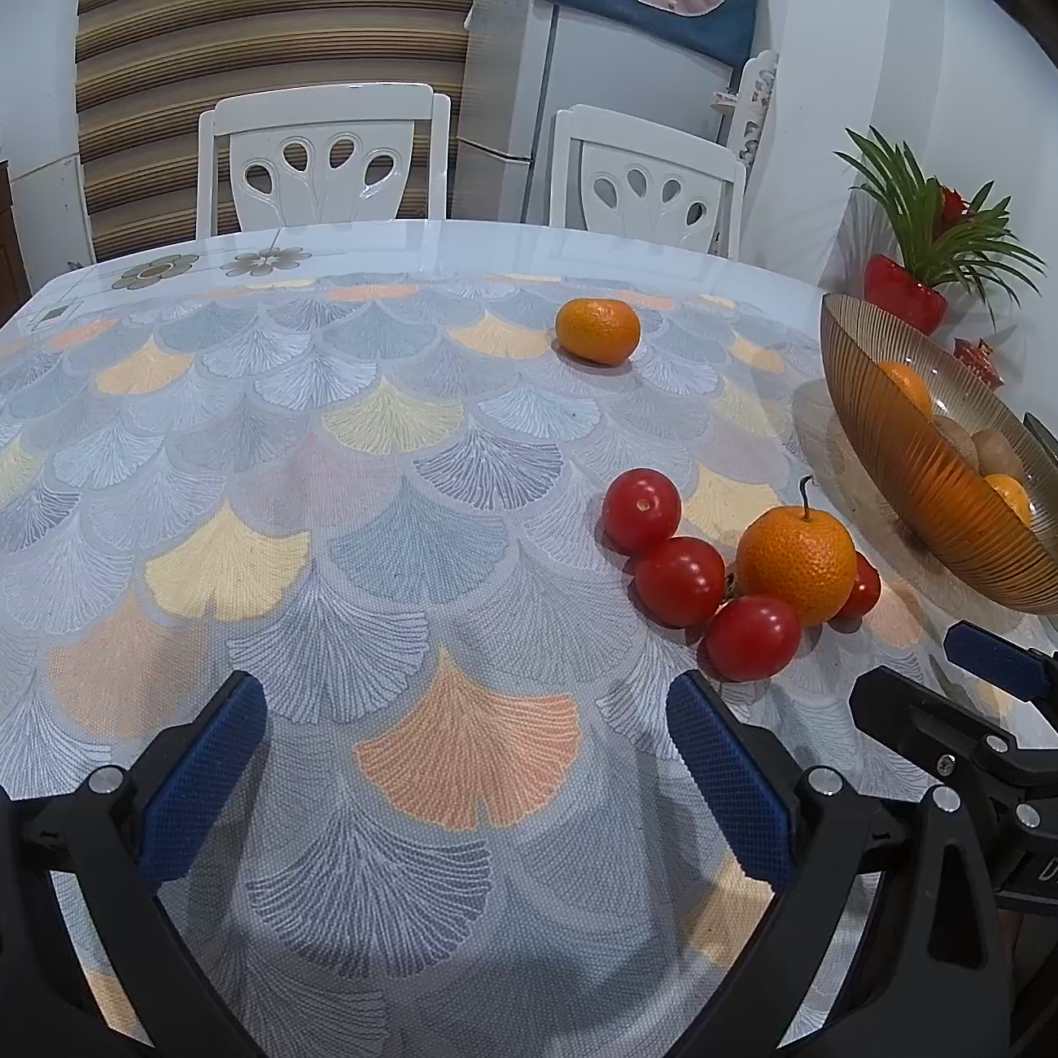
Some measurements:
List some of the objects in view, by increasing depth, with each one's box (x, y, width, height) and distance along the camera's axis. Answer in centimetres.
- red tomato: [703, 596, 99, 86], 12.3 cm
- red tomato: [634, 536, 91, 91], 13.9 cm
- red tomato: [834, 552, 47, 68], 14.4 cm
- red tomato: [601, 469, 80, 85], 15.0 cm
- white chair: [196, 83, 254, 155], 54.2 cm
- white chair: [550, 105, 196, 155], 62.9 cm

